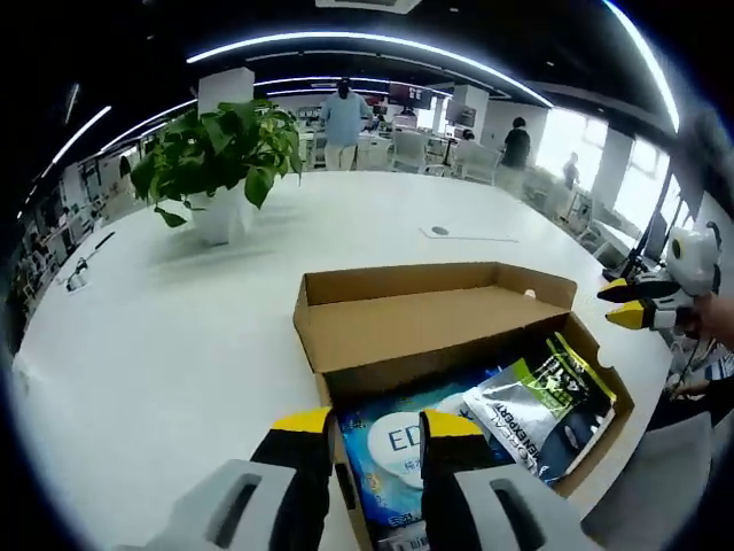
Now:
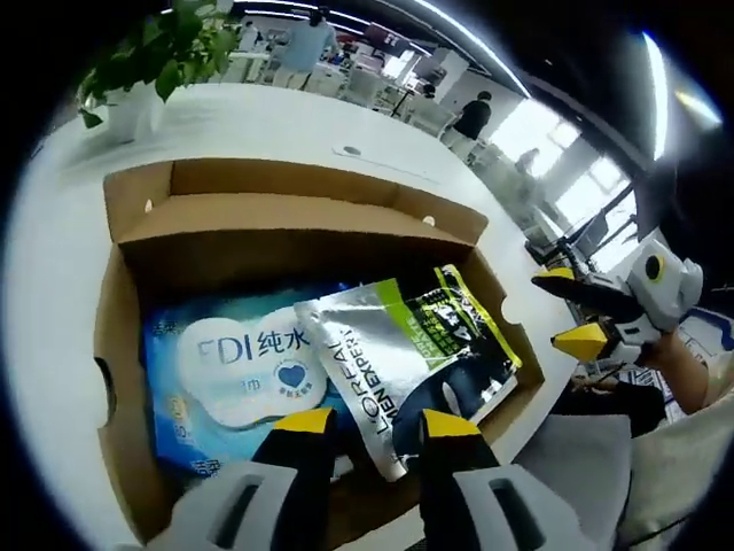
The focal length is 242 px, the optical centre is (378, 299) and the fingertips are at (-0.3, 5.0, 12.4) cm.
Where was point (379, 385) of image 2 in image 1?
[526, 437]
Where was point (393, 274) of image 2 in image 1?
[520, 354]
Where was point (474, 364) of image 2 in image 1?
[583, 407]
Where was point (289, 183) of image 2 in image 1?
[411, 284]
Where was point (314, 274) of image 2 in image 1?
[467, 367]
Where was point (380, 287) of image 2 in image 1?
[514, 368]
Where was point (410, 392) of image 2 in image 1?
[545, 437]
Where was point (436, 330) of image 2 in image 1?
[555, 389]
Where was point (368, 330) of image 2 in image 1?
[513, 401]
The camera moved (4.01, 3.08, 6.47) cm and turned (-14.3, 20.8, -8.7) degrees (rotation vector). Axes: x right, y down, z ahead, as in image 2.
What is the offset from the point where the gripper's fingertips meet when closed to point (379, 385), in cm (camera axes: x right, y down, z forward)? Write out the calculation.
In image 1: (526, 437)
Lens distortion: too large to triangulate
Depth ≈ 13.1 cm
Right of the camera ≈ 0.0 cm
Down from the camera ≈ 4.8 cm
From the fingertips = (right, down, depth) − fingertips = (0.0, 4.8, 13.1) − (-0.3, 5.0, 12.4) = (0.3, -0.2, 0.7) cm
Would the fingertips close on that exact spot? maybe
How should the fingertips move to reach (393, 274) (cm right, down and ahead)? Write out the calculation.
In image 1: (520, 354)
Lens distortion: too large to triangulate
Depth ≈ 21.1 cm
Right of the camera = (x − centre x) × depth ÷ focal length = (393 − 378) × 21.1 ÷ 242 = 1.3 cm
Down from the camera = (y − centre y) × depth ÷ focal length = (274 − 299) × 21.1 ÷ 242 = -2.2 cm
From the fingertips = (right, down, depth) − fingertips = (1.3, -2.2, 21.1) − (-0.3, 5.0, 12.4) = (1.6, -7.2, 8.7) cm
Would the fingertips close on that exact spot? no
